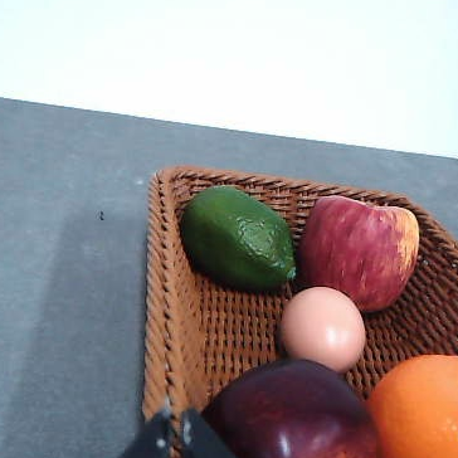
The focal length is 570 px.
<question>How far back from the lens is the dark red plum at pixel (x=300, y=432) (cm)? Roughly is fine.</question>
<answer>20 cm</answer>
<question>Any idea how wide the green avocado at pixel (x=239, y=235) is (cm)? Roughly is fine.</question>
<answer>6 cm</answer>
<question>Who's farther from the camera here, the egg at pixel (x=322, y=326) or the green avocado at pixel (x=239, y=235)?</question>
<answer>the green avocado</answer>
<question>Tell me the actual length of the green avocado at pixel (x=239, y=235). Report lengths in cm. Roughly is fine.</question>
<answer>8 cm</answer>
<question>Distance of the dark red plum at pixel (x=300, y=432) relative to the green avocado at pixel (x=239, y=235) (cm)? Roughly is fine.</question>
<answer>17 cm</answer>
